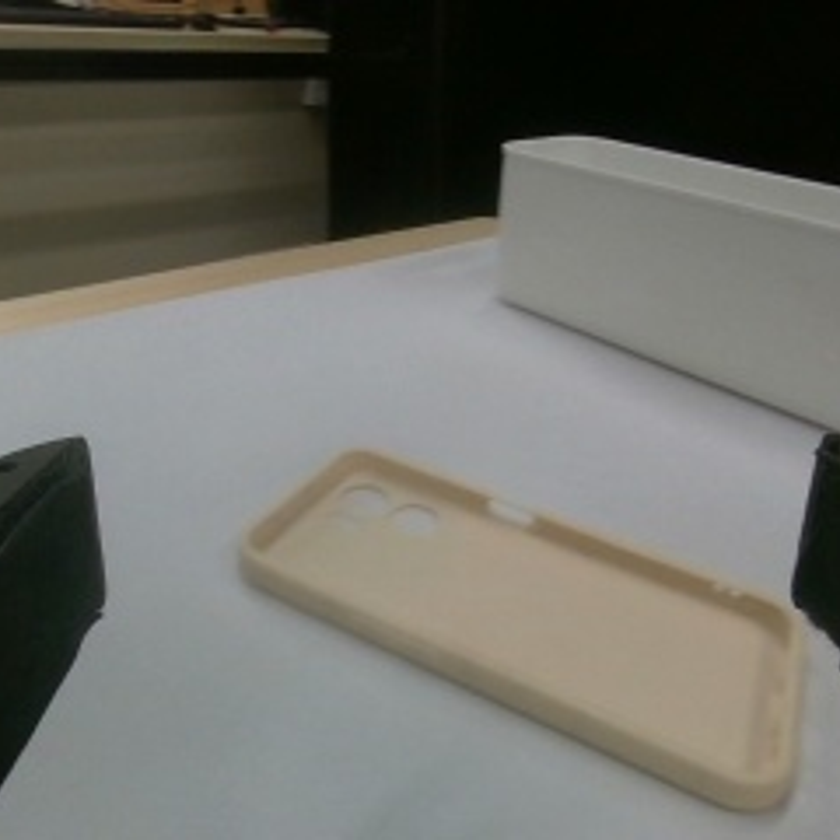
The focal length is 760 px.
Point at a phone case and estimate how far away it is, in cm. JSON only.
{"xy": [537, 614], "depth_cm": 24.3}
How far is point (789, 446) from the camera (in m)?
0.351
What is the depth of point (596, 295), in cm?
42.6
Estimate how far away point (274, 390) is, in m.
0.361
